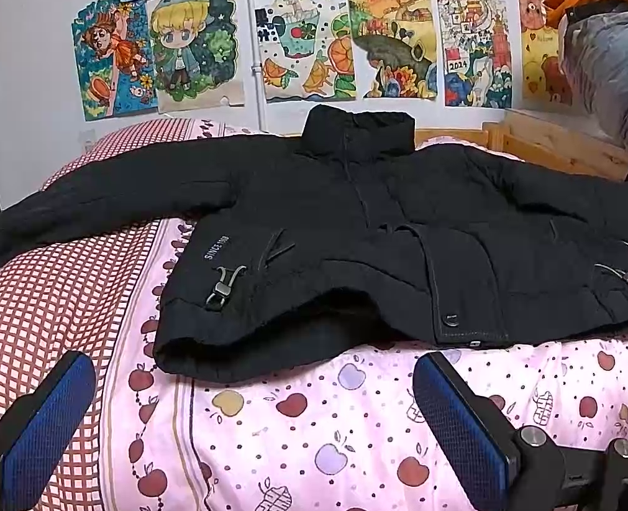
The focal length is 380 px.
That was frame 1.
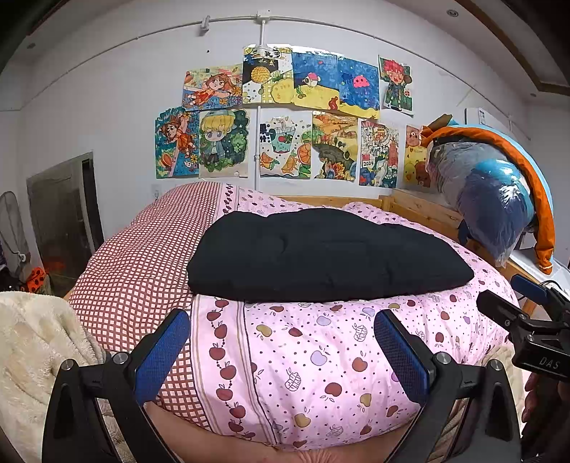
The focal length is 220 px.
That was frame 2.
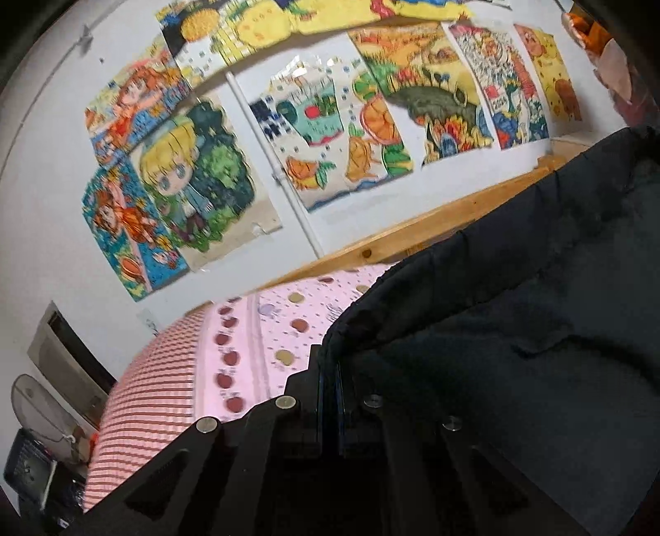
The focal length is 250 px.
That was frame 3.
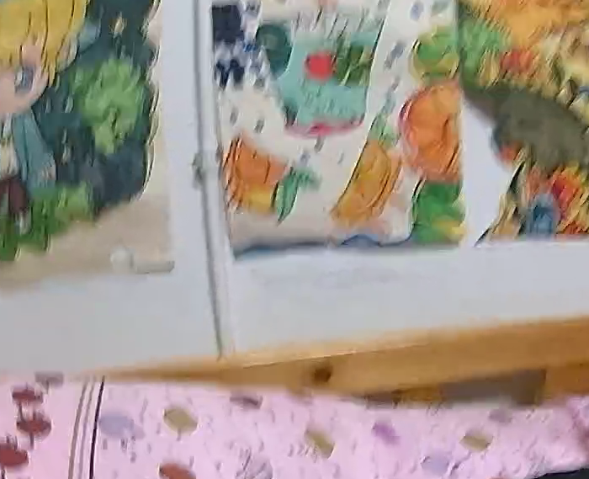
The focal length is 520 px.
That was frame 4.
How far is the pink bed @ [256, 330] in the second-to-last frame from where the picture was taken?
Maybe 10.8 in.
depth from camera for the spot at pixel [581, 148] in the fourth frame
Around 22.9 in.
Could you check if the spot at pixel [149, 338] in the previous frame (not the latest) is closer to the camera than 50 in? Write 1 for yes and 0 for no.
1
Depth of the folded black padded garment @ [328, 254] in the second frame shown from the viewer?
About 12.3 in.
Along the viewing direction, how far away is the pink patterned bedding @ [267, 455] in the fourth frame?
Around 10.8 in.
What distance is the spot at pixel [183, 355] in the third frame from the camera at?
It's 9.7 in away.
